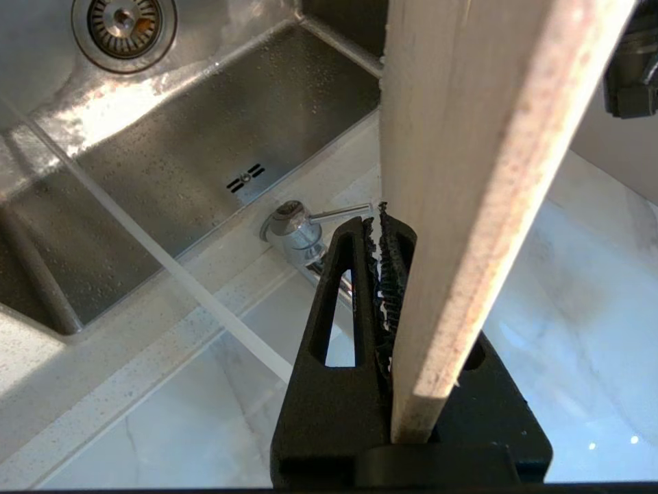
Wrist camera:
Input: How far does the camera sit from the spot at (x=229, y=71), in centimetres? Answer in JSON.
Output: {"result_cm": 59.4}
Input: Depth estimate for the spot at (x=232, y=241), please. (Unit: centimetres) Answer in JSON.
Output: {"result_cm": 51.5}
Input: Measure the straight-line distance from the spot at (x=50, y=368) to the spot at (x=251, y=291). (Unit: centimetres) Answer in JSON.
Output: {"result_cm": 22.7}
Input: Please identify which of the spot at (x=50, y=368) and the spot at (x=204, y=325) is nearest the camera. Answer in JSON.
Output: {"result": "spot at (x=50, y=368)"}
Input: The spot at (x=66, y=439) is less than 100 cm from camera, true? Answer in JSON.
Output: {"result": true}
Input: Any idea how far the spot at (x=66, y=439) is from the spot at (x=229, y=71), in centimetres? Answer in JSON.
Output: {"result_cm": 48.6}
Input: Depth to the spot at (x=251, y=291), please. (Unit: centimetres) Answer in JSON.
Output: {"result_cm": 56.7}
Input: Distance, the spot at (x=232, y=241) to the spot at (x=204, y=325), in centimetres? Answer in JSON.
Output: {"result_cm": 11.7}
